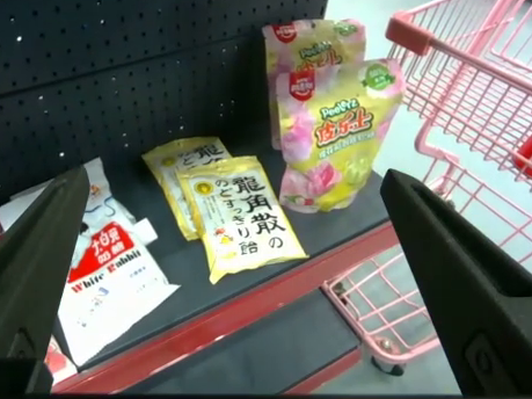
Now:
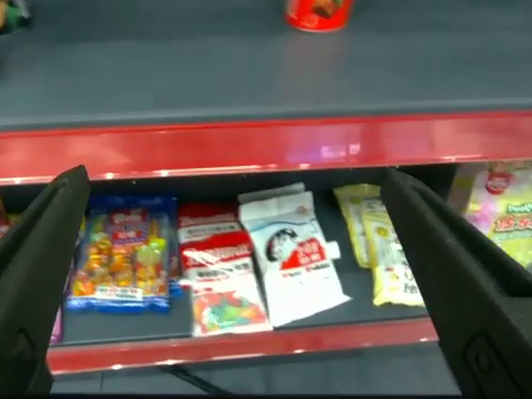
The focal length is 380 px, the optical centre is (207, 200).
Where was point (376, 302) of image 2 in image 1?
[212, 279]
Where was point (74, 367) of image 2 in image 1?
out of view
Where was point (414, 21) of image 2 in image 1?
out of view
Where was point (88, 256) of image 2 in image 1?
out of view
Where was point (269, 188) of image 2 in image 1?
[54, 177]
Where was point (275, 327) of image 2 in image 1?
[80, 367]
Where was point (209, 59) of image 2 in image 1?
out of view
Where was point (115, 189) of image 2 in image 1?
out of view
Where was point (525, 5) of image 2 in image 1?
out of view
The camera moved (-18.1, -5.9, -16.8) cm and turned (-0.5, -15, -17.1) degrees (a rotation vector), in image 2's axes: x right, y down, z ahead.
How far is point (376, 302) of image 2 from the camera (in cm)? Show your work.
Same point in image 1: (212, 279)
Lens distortion: small
Without the rotation = (212, 279) rotated by (0.5, 15, 17.1) degrees = (288, 291)
Parallax in x = 288 - 376 = -88 px
Pixels from centre = 288 - 207 = 81 px
Depth = (focal length * move right - pixels from centre * move ahead) / parallax = (380 * (-18.1) - 81 * (-16.8)) / (-88) = (-6878 - (-1360.8)) / (-88) = -5517.2 / (-88) = 62.7 cm
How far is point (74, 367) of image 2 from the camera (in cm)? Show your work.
Same point in image 1: out of view, so can't triangulate
Depth by eye ≈ 59.0 cm
